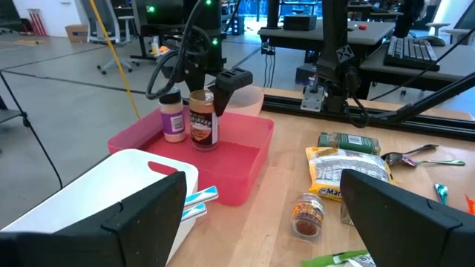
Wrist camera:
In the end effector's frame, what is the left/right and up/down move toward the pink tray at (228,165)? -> 3.3 cm to the left, 15.3 cm down
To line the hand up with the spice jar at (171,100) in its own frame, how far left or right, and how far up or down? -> 14.6 cm to the left, 4.1 cm down
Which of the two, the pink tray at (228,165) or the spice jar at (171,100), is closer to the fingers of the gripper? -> pink tray
